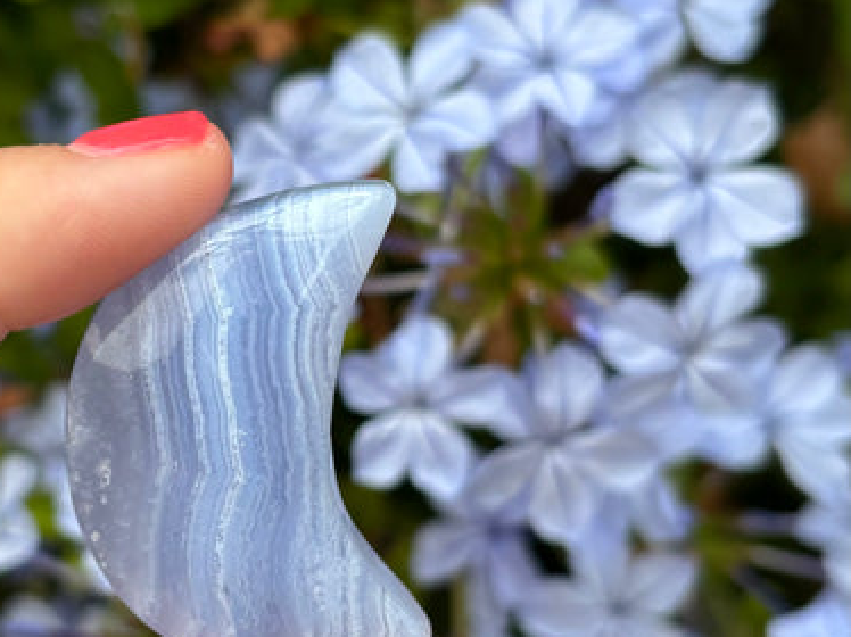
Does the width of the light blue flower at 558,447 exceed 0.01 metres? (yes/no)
yes

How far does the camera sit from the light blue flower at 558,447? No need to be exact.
The camera is 0.32 metres from the light blue flower at 558,447.

